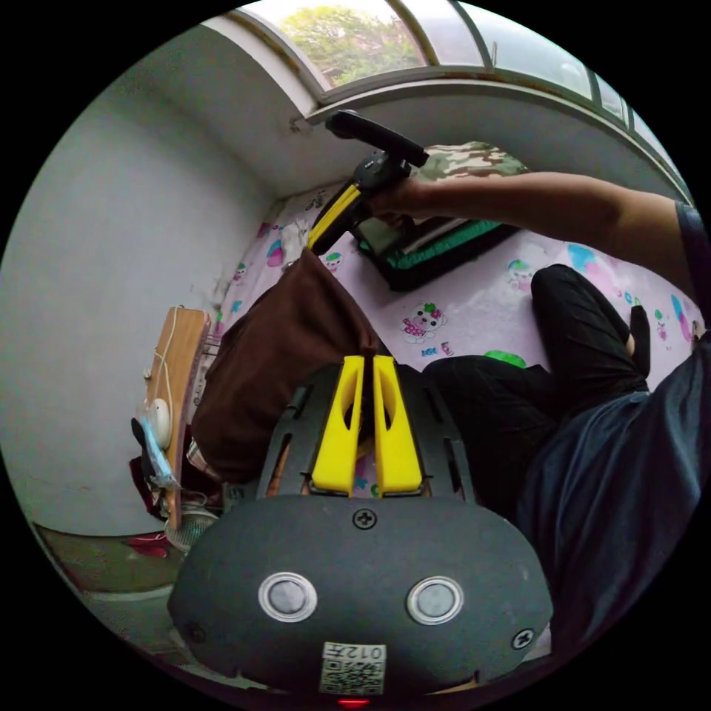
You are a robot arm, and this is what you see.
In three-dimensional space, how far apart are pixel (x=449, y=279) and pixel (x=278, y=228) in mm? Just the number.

1336

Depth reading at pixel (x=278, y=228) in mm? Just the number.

1348

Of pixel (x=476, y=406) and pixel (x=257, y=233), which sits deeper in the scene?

pixel (x=257, y=233)

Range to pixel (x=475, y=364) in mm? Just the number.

488

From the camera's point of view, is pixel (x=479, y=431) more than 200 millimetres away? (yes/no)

yes

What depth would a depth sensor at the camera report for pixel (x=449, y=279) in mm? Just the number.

749

